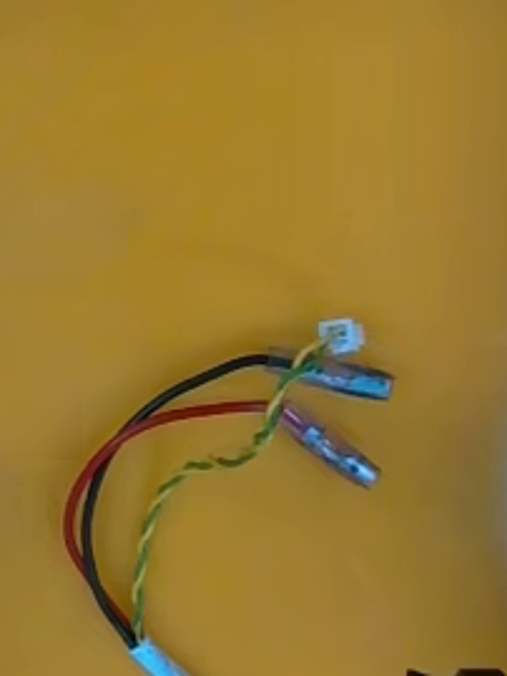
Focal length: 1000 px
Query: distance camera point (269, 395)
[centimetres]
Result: 19
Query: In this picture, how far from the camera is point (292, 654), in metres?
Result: 0.21
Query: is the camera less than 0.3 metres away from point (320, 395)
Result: yes
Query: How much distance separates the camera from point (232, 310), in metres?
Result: 0.18
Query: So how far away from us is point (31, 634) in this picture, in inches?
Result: 8
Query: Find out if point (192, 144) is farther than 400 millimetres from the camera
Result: no
